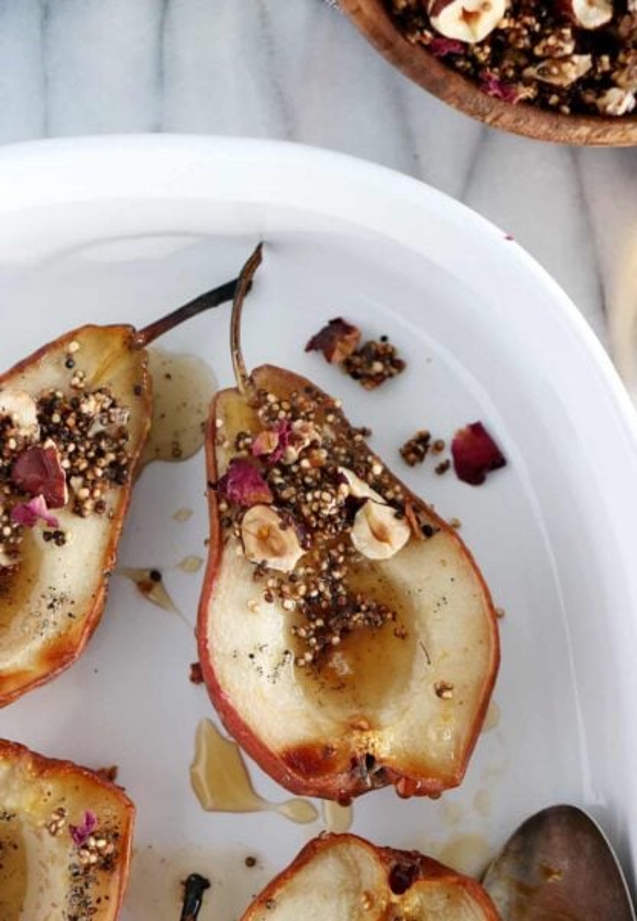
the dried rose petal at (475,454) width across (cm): 1.1
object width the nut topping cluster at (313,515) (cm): 3.5
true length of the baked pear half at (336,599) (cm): 11.1
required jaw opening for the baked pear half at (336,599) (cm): 5.8
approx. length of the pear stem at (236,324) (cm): 3.2
